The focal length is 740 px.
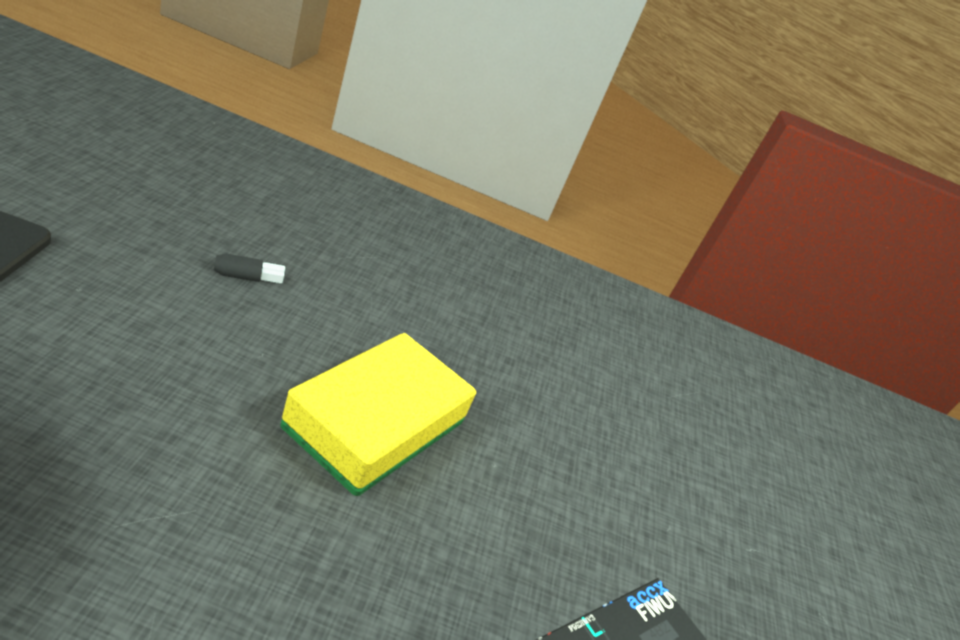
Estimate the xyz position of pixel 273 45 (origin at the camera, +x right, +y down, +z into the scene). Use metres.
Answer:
(-0.801, -1.064, 2.878)

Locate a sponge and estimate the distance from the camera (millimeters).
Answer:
[376, 411], 417 millimeters

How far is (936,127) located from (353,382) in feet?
10.96

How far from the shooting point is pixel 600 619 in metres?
0.31

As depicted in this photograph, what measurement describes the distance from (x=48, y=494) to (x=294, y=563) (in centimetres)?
11.8

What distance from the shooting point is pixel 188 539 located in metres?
0.35

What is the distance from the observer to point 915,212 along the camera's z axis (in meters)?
1.20

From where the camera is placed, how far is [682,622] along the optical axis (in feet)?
1.07

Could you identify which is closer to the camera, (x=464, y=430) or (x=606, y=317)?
(x=464, y=430)

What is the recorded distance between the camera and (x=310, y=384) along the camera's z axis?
0.42 metres

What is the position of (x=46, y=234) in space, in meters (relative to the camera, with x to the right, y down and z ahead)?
(-0.277, -0.055, 0.473)

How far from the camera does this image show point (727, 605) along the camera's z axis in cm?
43.2

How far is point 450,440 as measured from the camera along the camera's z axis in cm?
46.2

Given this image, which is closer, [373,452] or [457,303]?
[373,452]

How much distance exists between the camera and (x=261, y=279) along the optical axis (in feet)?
1.70

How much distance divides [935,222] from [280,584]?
122.7cm

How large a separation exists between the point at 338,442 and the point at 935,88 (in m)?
3.40
